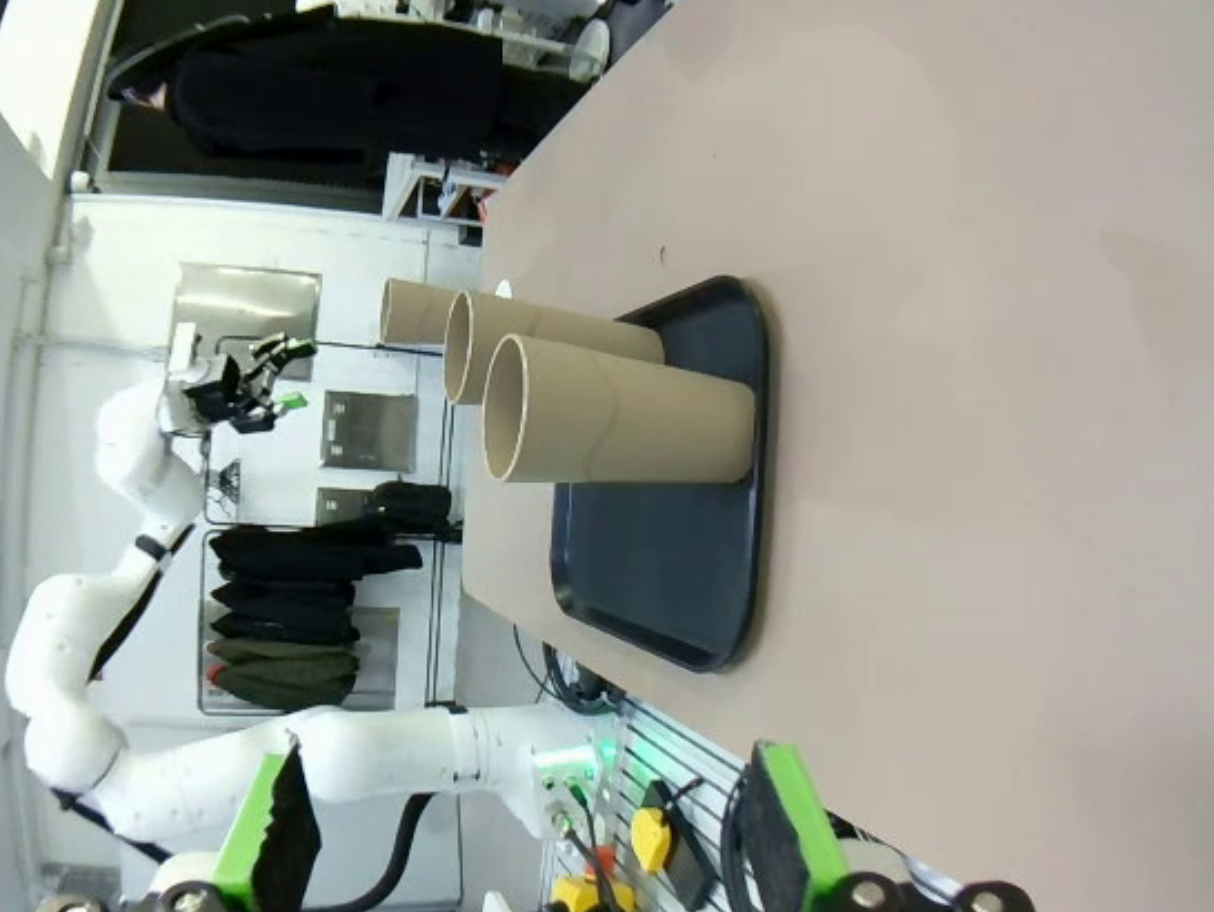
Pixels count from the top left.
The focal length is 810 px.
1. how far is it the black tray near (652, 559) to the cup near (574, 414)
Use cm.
21.5
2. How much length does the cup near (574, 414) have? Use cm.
17.0
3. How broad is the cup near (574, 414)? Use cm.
7.2
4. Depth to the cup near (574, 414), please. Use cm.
43.2
